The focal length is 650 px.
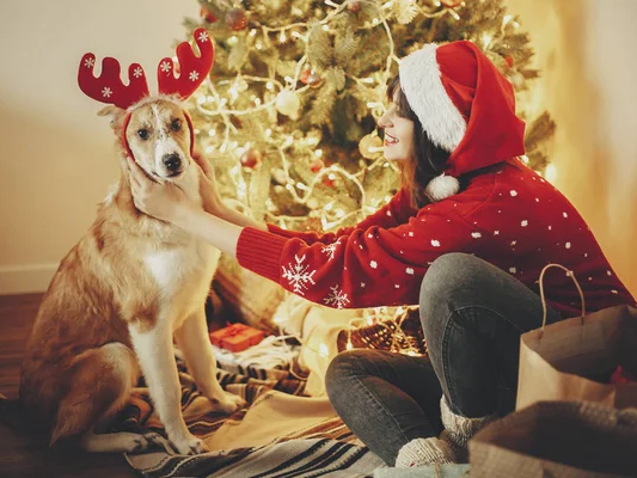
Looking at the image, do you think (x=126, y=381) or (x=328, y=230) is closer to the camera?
(x=126, y=381)

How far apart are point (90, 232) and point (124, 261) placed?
16 centimetres

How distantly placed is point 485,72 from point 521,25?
1401mm

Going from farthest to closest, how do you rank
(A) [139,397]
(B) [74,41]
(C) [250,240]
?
(B) [74,41], (A) [139,397], (C) [250,240]

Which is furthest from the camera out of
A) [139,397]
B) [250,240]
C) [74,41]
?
[74,41]

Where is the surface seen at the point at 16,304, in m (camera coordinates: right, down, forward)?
(-1.36, 0.29, 2.92)

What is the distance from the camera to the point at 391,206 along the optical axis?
184 cm

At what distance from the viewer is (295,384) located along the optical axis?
2165 millimetres

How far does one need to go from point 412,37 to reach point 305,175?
60cm

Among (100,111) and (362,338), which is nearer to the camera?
(100,111)

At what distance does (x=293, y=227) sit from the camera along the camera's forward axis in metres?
2.42

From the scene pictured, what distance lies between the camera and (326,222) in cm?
233

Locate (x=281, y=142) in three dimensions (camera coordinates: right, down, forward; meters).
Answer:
(-0.13, -0.34, 2.30)

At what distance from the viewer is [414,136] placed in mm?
1545

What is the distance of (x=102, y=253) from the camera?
5.70 feet

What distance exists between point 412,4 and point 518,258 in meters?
1.00

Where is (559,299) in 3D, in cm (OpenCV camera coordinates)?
(53, 13, 144)

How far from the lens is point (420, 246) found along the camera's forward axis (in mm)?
1443

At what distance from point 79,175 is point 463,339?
2.26m

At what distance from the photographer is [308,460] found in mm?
1696

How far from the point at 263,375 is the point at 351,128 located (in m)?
0.91

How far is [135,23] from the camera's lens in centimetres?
289
